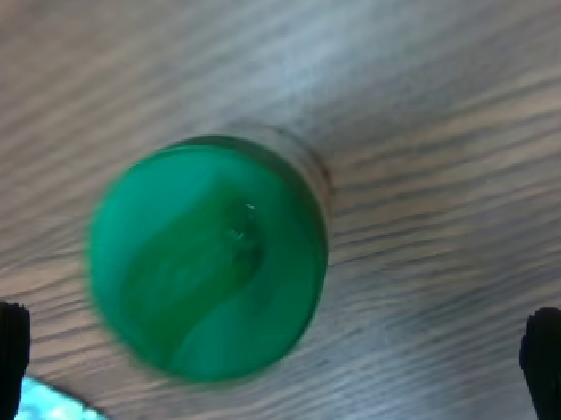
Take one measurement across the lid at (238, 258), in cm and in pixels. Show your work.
Real size ~ 6.1 cm
Opposite edges: (90, 258), (325, 258)
Size in the image = 325 - 90 = 235 px
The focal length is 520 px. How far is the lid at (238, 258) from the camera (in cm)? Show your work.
Depth = focal length * real size / size in the image = 520 * 6.1 / 235 = 13.5 cm
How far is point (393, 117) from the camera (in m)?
0.21
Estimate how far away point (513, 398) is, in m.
0.21
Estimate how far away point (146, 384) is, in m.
0.23
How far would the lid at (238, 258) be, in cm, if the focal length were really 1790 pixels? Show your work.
Depth = focal length * real size / size in the image = 1790 * 6.1 / 235 = 46.5 cm
